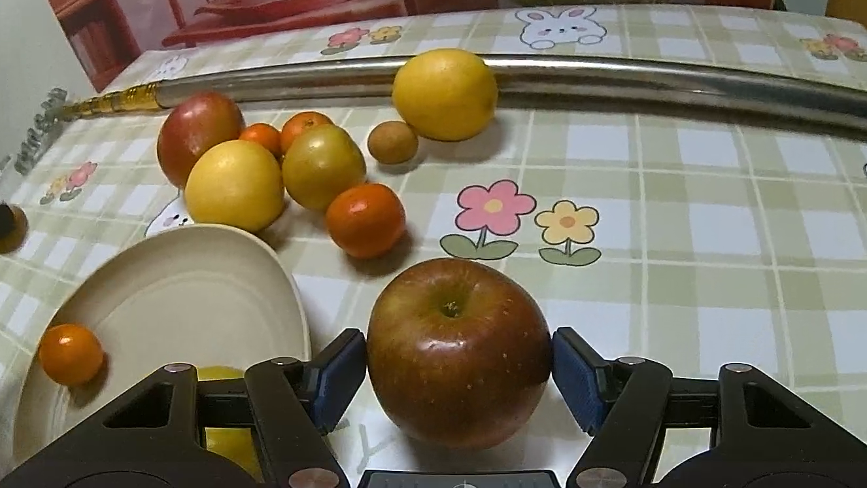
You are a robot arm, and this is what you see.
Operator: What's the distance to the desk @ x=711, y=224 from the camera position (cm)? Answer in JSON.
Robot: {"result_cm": 22}
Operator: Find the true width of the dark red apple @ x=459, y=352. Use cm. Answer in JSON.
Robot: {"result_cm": 5}
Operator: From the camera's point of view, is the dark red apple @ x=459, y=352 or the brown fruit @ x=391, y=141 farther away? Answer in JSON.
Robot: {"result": "brown fruit"}
